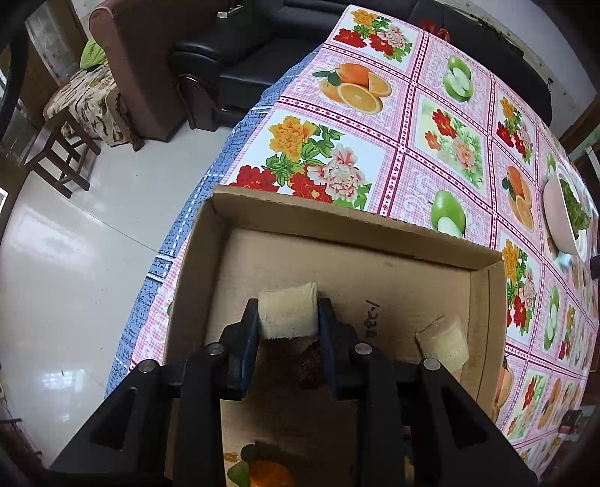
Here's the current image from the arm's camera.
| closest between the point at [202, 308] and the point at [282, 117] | the point at [202, 308] |
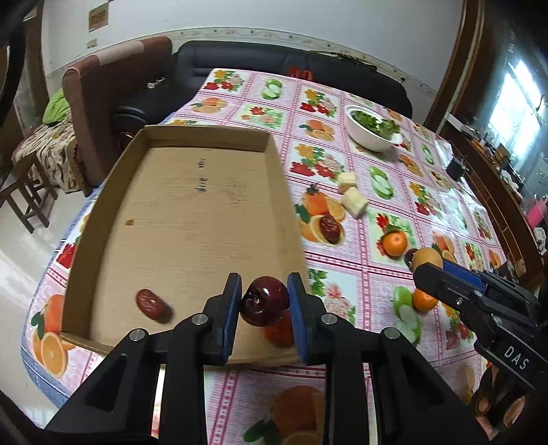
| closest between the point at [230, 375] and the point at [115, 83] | the point at [230, 375] |
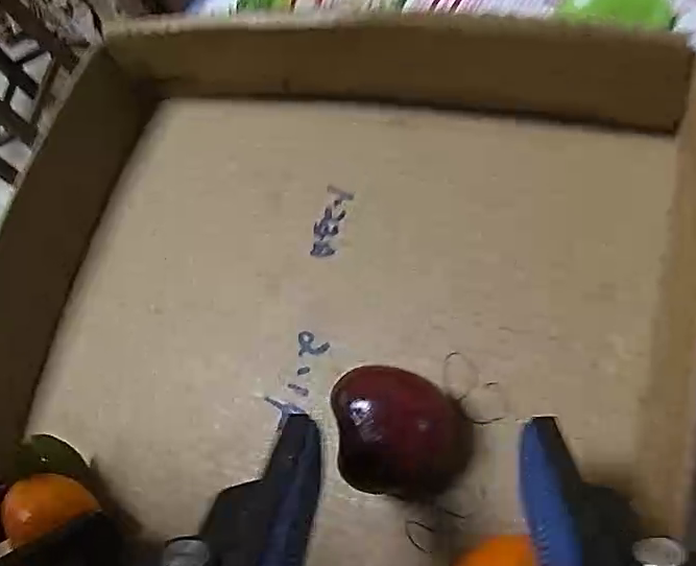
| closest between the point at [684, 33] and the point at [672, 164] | the point at [684, 33] |
